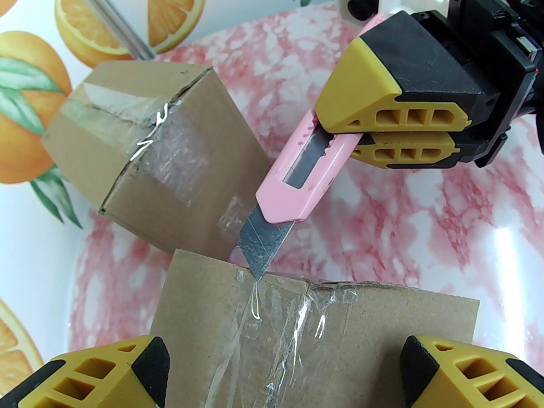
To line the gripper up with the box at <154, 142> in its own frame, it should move 2.9 inches to the left and 1.3 inches up.
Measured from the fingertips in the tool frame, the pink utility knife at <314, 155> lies 0.8 inches to the right, 1.7 inches up and 2.4 inches forward.
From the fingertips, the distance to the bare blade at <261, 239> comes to 1.8 inches.
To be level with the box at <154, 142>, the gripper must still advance 5.0 inches.
